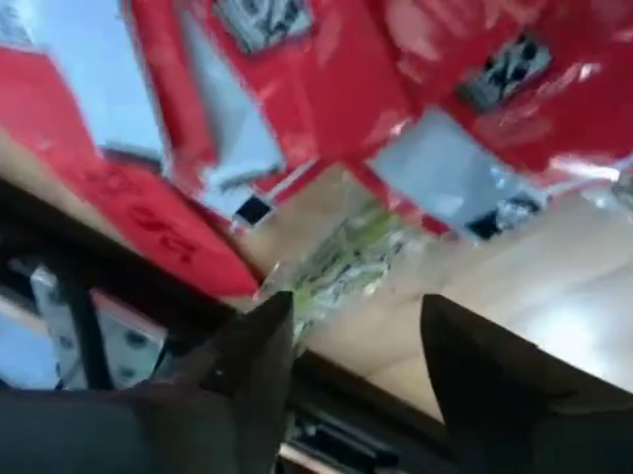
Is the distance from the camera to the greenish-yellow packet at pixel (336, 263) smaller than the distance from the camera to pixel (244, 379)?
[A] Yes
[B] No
[B]
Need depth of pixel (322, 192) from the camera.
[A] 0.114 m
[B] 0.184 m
[A]
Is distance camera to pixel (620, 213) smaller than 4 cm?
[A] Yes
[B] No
[B]
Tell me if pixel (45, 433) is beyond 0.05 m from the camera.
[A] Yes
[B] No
[B]
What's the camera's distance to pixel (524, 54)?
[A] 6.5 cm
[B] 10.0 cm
[A]
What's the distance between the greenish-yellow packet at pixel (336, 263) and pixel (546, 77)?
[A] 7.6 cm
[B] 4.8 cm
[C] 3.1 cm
[A]
